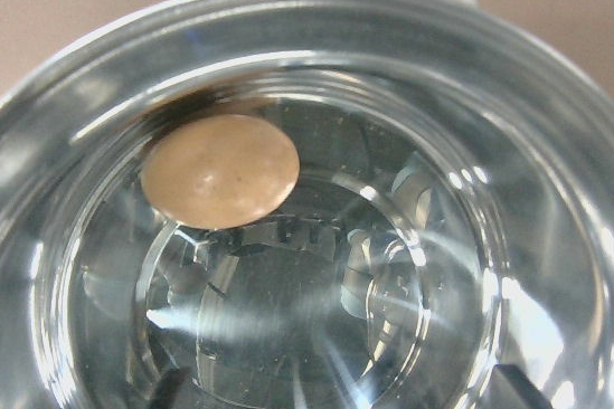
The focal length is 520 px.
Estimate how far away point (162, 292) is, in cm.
22.6
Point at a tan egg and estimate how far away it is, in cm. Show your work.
Location: (222, 171)
Edge pixels: (144, 191), (296, 153)
Size in pixels = sqrt((296 - 144)^2 + (191 - 153)^2) = 157 px
Physical size ≈ 5.7 cm
Depth = focal length * physical size / size in pixels = 520 * 5.7 / 157 = 18.9 cm
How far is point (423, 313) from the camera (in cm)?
24.2
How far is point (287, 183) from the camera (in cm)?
19.5
